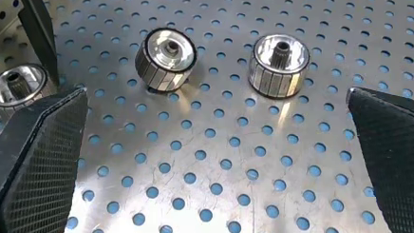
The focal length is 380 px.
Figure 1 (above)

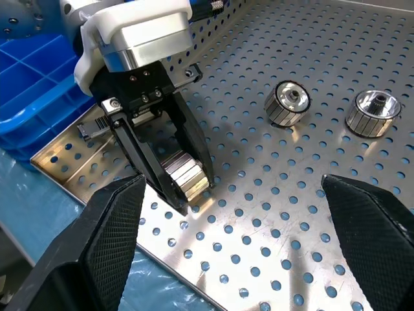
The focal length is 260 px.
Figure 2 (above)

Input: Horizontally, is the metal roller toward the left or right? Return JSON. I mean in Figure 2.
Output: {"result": "right"}
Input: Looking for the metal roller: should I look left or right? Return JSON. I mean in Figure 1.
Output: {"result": "right"}
